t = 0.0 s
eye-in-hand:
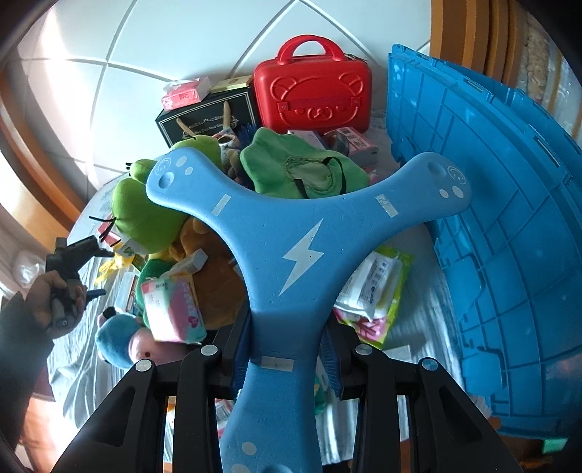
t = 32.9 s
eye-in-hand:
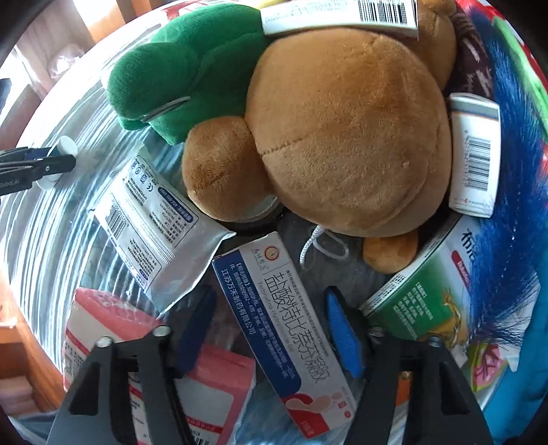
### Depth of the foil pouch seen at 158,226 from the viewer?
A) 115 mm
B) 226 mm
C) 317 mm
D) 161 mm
A

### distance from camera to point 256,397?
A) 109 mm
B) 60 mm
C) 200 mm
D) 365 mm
A

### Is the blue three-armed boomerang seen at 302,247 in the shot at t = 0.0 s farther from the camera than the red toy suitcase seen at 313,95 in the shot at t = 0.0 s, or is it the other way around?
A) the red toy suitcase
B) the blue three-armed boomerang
A

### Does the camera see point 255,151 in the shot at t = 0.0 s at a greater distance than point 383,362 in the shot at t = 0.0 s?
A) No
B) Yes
B

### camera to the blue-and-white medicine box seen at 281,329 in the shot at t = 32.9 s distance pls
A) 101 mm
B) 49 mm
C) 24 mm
A

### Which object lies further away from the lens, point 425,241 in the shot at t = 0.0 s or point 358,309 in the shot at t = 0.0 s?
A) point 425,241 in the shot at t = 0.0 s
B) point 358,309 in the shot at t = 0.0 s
A

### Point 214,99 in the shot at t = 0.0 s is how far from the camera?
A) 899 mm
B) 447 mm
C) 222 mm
B

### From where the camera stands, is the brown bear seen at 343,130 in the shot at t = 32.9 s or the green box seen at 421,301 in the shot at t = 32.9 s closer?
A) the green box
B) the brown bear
B

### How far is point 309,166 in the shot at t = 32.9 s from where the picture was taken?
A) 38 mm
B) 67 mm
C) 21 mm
B

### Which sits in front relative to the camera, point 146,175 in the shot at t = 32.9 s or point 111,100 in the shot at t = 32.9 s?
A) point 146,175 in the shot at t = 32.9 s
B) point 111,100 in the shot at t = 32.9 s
B

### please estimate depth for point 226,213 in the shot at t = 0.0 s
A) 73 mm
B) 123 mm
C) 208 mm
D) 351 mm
B

